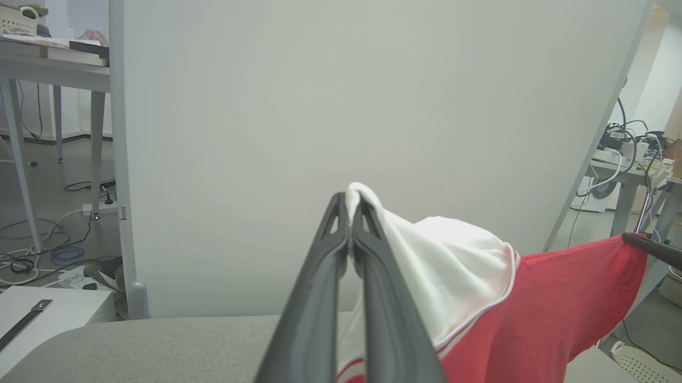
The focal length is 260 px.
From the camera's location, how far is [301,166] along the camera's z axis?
625mm

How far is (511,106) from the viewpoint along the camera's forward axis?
2.142ft

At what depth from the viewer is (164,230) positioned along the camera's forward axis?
24.89 inches

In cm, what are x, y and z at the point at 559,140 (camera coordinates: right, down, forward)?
(61.1, -11.6, 70.6)

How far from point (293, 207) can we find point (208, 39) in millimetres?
405

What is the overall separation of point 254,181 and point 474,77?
0.579m

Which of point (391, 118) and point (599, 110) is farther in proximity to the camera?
point (599, 110)

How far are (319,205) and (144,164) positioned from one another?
411 millimetres

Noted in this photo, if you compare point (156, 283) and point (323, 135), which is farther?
point (156, 283)

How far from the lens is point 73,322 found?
61.2cm

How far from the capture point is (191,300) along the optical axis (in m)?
0.707

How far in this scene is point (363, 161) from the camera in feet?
2.115

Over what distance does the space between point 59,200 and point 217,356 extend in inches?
71.25

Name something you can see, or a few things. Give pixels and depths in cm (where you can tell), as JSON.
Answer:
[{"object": "white box", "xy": [47, 311]}, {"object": "pale partition wall", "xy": [373, 106], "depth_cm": 60.4}]

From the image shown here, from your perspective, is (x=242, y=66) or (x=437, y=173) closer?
(x=242, y=66)

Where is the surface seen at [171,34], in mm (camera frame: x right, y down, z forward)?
(-330, -290, 498)

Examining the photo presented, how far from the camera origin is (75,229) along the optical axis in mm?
1210

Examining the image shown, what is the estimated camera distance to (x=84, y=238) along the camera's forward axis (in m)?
1.163
